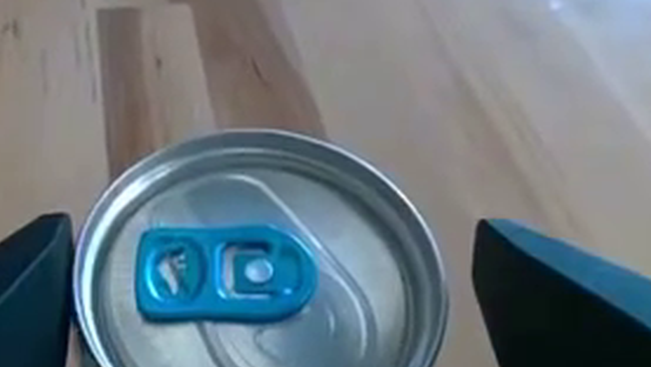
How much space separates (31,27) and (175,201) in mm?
252

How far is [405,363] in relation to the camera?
0.347 ft

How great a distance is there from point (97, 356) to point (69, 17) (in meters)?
0.27

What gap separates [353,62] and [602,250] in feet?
0.42

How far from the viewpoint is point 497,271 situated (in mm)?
103

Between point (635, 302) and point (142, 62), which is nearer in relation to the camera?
point (635, 302)

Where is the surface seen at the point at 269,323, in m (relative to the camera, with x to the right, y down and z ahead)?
(-0.008, 0.019, 0.106)

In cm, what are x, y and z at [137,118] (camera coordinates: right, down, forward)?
(-7.7, -2.6, 30.3)

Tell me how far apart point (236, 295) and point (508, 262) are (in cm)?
3.6

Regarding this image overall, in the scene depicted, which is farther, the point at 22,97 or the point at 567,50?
the point at 567,50

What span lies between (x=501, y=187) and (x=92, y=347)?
23.4 centimetres

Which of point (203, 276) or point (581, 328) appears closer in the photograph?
point (581, 328)

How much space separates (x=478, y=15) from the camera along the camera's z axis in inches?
14.95

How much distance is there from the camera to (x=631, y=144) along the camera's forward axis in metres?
0.34

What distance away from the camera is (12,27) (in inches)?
12.83

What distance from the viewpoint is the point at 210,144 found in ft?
0.39

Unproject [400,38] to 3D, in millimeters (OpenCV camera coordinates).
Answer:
(34, -68, 359)

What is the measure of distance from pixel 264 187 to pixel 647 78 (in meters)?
0.30

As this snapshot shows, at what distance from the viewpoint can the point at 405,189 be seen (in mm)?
301

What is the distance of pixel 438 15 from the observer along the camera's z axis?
0.38 m

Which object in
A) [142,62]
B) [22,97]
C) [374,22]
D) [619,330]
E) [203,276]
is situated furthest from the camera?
[374,22]

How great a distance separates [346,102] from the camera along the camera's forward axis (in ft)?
1.07

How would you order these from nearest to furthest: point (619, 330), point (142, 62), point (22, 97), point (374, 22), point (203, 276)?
point (619, 330) → point (203, 276) → point (22, 97) → point (142, 62) → point (374, 22)
